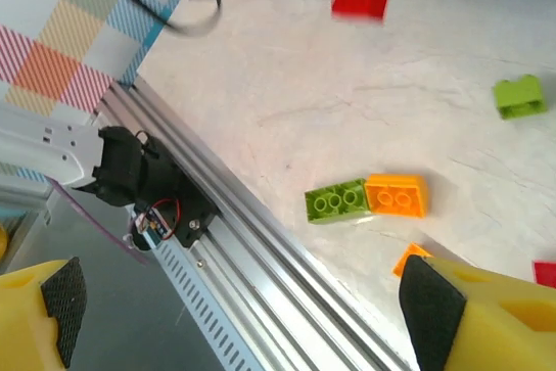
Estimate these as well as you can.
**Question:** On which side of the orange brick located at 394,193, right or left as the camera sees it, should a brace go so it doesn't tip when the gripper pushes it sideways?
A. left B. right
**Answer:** B

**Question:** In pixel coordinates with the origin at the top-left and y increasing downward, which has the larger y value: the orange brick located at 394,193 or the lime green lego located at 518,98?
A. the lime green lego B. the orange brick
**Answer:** B

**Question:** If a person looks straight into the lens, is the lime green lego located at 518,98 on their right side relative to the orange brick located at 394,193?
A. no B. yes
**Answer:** A

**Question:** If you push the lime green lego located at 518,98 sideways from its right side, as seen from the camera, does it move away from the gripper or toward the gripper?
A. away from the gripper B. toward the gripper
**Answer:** B

